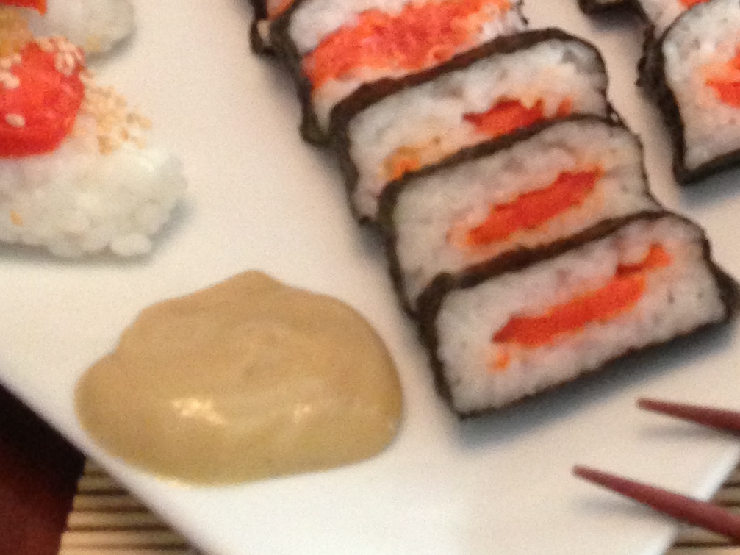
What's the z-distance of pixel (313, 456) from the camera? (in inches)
16.8
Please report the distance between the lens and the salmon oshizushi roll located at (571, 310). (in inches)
17.3
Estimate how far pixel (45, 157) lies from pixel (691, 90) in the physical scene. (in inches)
4.6
